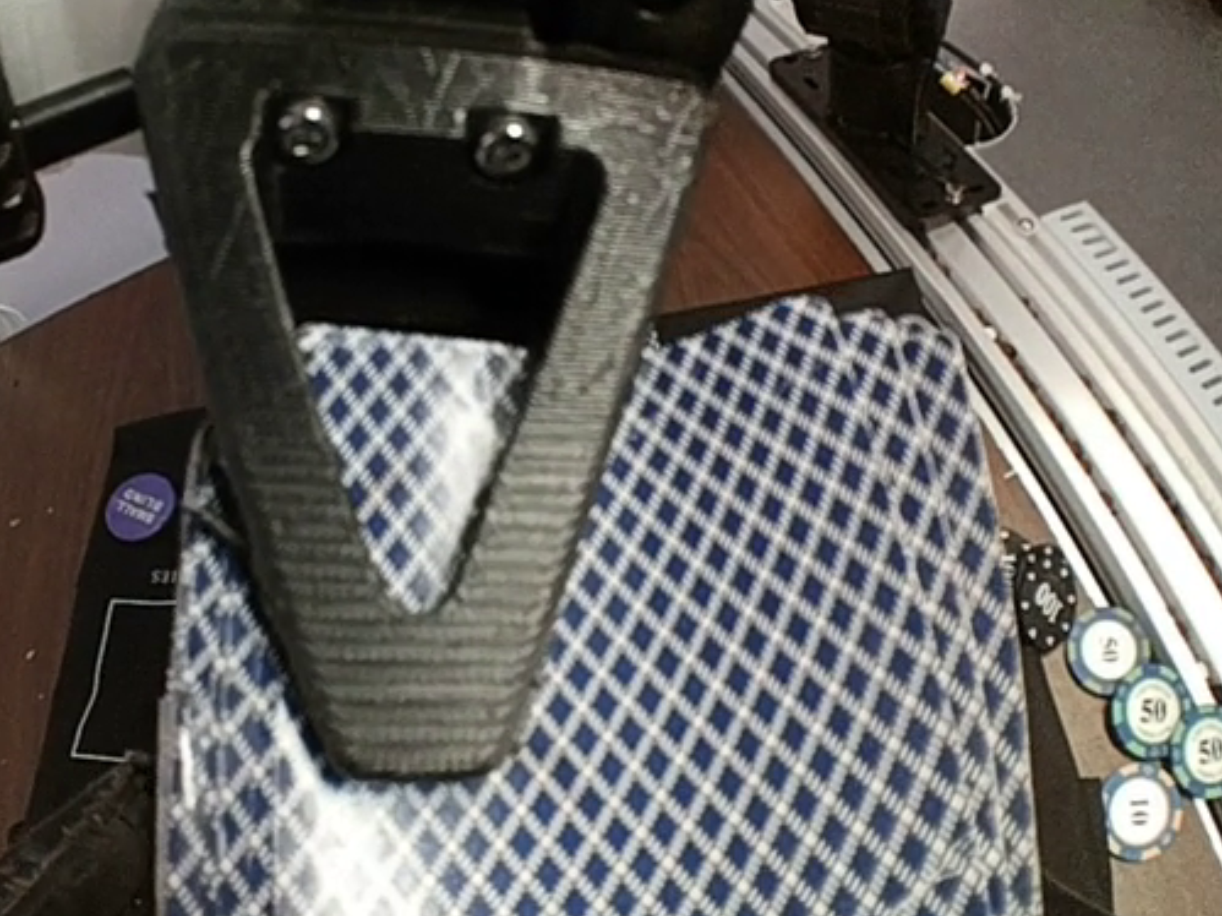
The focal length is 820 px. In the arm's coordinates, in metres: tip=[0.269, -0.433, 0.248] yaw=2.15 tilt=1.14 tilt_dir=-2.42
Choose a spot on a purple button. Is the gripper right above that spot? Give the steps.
Purple button: pixel (140, 510)
Going straight down, the gripper lands at: (511, 814)
Error right in the picture ≈ -0.300 m
Error up in the picture ≈ 0.213 m
Picture right, in the arm's axes = (cos(yaw), sin(yaw)) = (cos(2.15), sin(2.15)) = (-0.547, 0.837)
Picture up, in the arm's axes = (-sin(yaw), cos(yaw)) = (-0.837, -0.547)
Move = error right · picture right + error up · picture up = -0.300 · (-0.547, 0.837) + 0.213 · (-0.837, -0.547) = (-0.014, -0.368) m
New position = tip + move = (0.269, -0.433) + (-0.014, -0.368) = (0.255, -0.801) m
Length of the move = √((-0.014)² + (-0.368)²) = 0.368 m
Lined up (within 0.02 m)? 0.368 ≥ 0.02, so no
